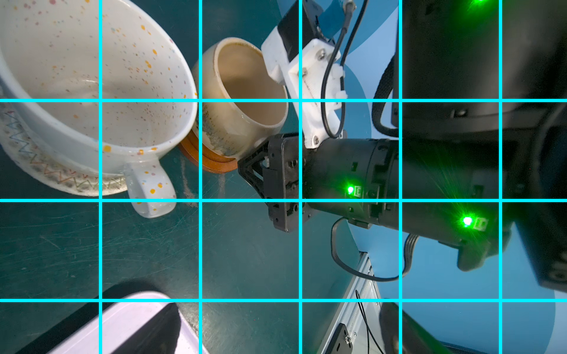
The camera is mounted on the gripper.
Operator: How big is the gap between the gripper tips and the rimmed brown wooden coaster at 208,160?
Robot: About 191 mm.
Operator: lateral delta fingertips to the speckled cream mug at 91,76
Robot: Best guess: 154 mm to the left.
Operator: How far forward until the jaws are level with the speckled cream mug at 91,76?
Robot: 131 mm or so.
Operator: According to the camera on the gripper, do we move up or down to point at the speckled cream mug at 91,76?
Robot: Move up in the image.
